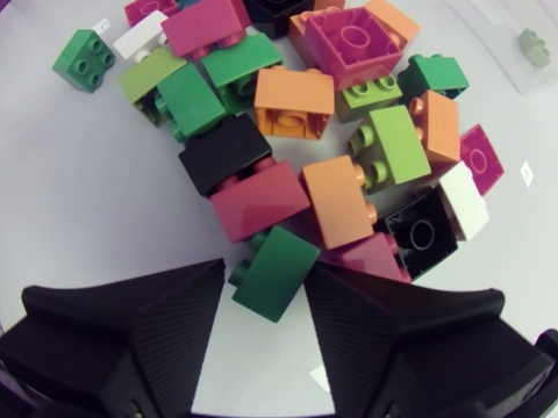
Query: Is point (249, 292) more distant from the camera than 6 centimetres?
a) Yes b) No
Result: a
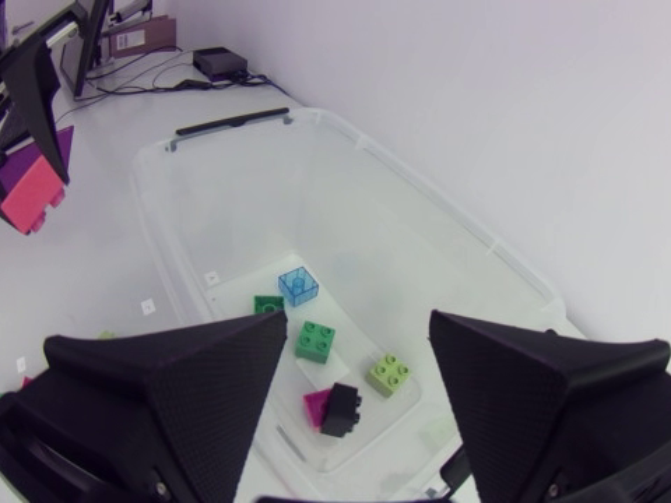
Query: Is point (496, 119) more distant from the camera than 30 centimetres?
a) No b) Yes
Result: b
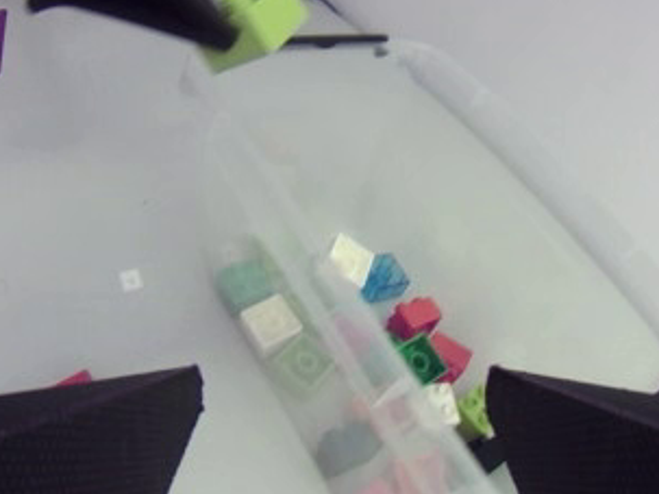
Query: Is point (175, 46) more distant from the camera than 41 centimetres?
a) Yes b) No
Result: a
